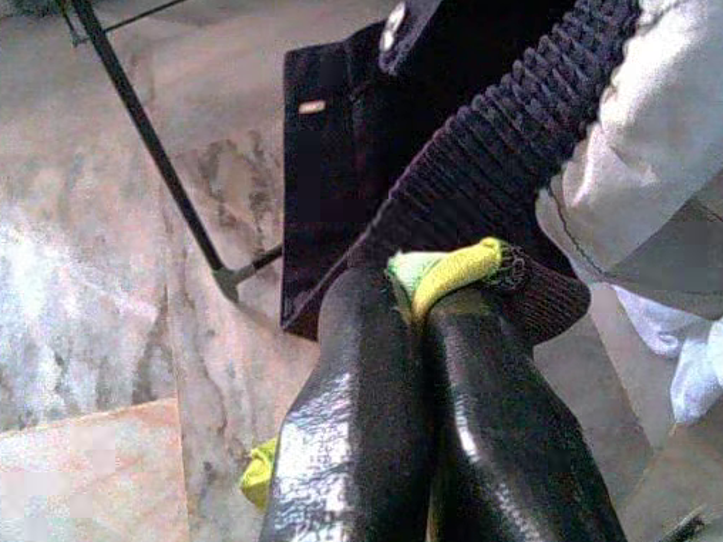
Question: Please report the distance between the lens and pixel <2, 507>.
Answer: 70.6 cm

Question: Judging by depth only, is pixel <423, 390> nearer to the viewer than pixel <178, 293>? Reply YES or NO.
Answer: YES

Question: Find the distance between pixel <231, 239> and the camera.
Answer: 90.6 cm

